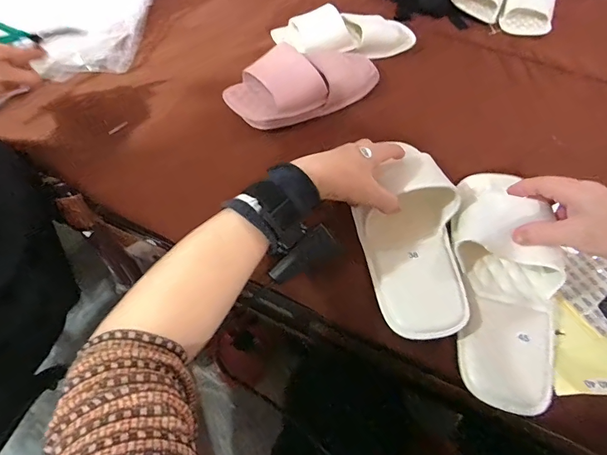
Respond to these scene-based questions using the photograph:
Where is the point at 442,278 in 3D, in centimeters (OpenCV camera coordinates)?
(14.5, 5.4, 39.6)

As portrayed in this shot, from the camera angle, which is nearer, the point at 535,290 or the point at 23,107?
the point at 535,290

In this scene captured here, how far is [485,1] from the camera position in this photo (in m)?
0.75

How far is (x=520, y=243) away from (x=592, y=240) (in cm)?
5.8

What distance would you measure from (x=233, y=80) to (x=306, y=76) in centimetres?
15.9

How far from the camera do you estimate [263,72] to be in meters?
0.51

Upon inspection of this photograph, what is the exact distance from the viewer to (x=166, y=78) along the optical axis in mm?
616

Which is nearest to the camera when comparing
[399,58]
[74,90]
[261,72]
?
[261,72]

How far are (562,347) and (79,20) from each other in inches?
32.70

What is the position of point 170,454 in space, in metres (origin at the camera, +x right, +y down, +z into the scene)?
(-0.067, 0.114, 0.192)

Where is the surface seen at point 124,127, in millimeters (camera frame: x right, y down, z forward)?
(-256, -143, 544)

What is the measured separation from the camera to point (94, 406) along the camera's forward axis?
0.21m

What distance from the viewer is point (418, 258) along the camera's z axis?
411 mm

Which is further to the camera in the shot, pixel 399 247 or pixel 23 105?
pixel 23 105

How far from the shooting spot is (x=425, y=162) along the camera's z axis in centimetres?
45.7

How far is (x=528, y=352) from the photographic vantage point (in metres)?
0.36

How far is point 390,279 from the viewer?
398 mm

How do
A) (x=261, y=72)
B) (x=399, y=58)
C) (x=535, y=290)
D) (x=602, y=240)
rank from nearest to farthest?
1. (x=602, y=240)
2. (x=535, y=290)
3. (x=261, y=72)
4. (x=399, y=58)

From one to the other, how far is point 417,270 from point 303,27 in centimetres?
44.9

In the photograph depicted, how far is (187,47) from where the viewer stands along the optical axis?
0.67 metres

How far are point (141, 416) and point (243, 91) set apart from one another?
0.46 m

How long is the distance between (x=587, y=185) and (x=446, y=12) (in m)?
0.56

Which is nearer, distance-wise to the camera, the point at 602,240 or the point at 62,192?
the point at 602,240
